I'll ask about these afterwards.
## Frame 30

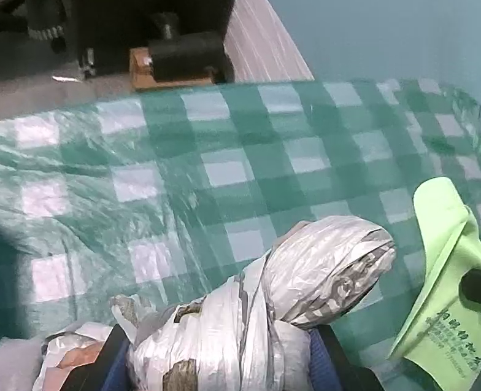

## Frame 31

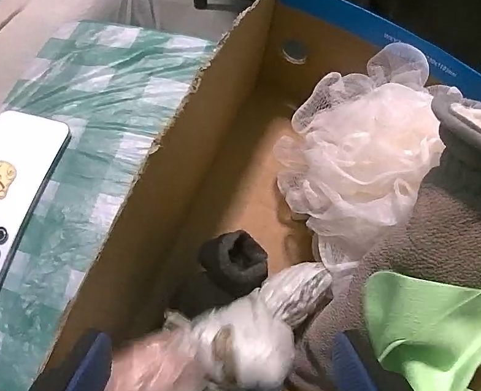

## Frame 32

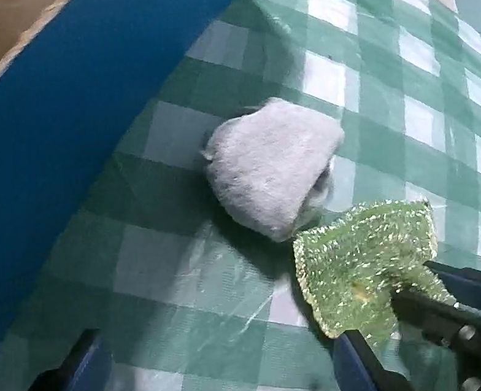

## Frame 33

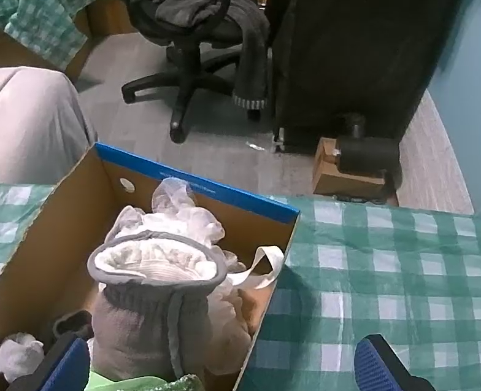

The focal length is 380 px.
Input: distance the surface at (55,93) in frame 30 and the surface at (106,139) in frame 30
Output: 101.0 cm.
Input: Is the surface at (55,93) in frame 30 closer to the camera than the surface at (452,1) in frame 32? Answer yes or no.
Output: No.
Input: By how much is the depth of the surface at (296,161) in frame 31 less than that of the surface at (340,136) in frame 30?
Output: 10.4 cm.
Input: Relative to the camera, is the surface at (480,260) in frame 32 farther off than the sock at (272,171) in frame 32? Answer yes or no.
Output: Yes.
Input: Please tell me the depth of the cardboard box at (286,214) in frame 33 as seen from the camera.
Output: 34.2 cm.
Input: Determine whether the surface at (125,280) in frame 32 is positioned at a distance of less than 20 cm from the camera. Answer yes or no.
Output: Yes.
